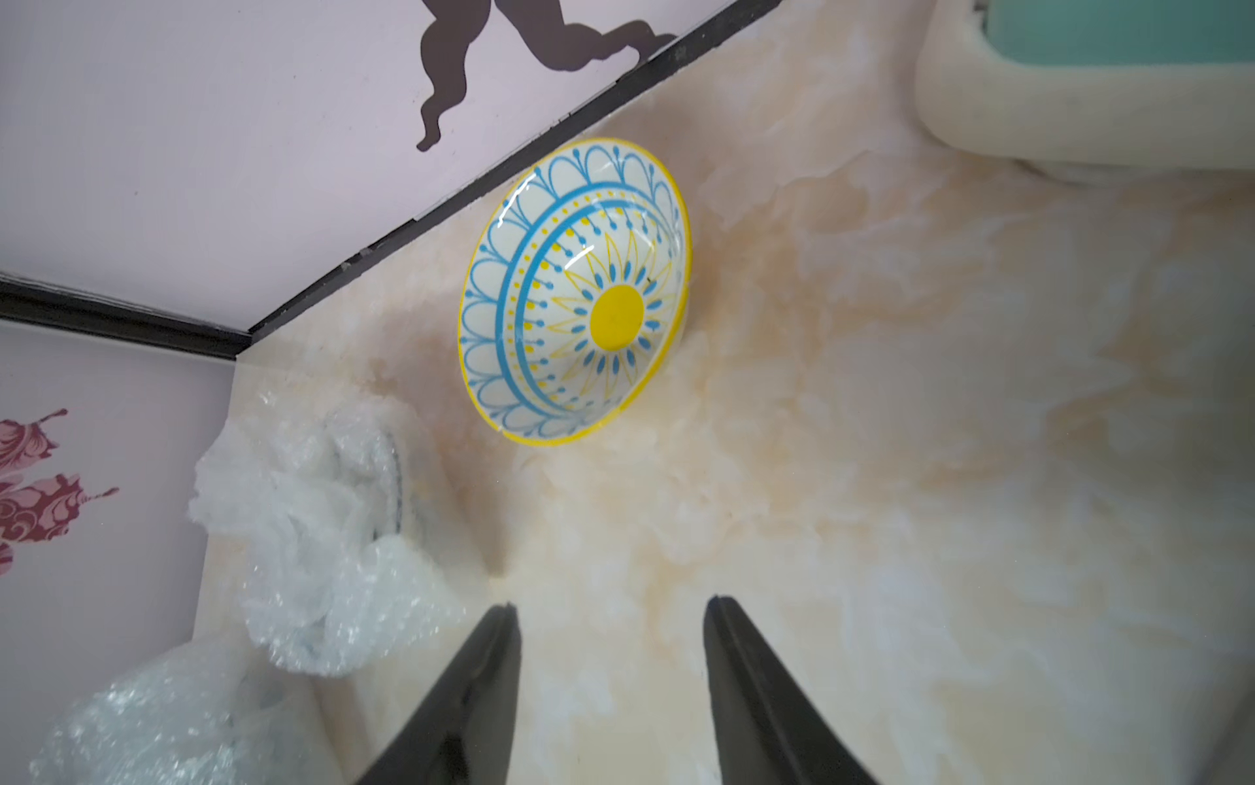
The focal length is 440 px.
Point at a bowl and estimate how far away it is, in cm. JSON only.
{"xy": [582, 263], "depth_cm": 23.0}
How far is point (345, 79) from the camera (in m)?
0.288
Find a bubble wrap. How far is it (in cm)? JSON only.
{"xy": [333, 494], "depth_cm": 20.8}
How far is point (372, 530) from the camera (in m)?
0.197
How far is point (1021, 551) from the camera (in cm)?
12.9
